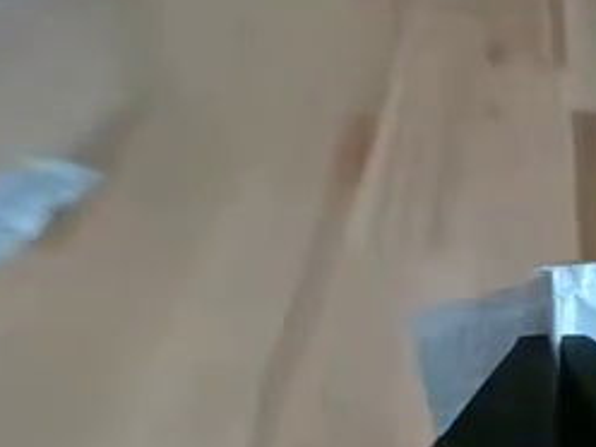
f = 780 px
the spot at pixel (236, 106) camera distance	37.0 cm
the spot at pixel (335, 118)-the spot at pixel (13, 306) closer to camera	the spot at pixel (13, 306)
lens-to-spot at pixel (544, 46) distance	40.8 cm
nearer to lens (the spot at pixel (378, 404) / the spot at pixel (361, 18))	the spot at pixel (378, 404)
